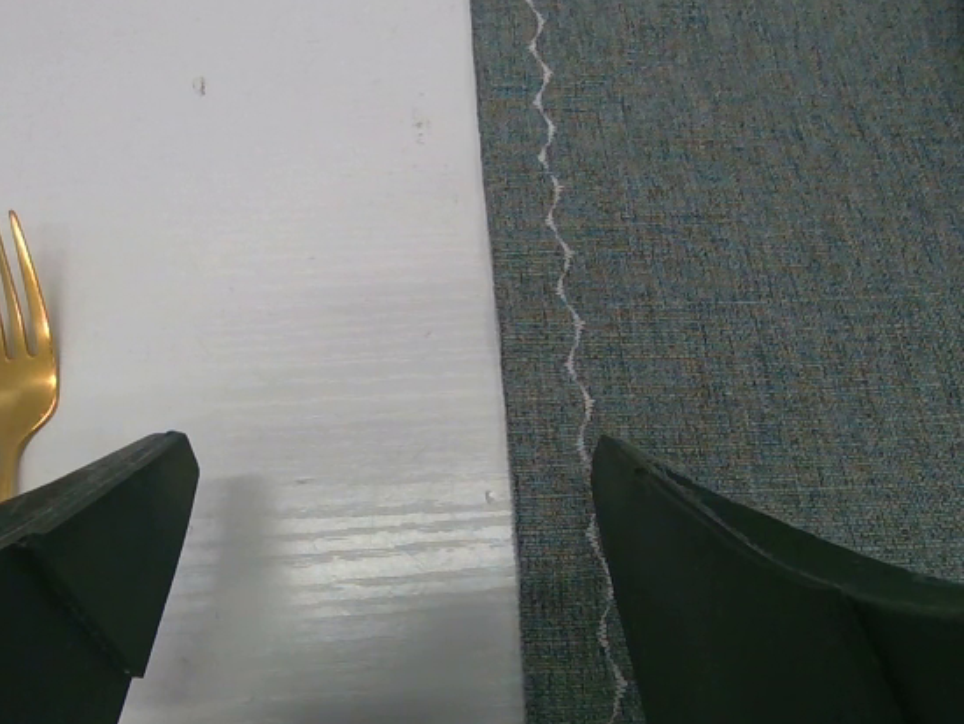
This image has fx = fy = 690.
* **distance, fingertips to the gold fork located at (11, 365):** 11.4 centimetres.
* **distance from fingertips to the placemat located at (724, 123):** 15.4 centimetres.
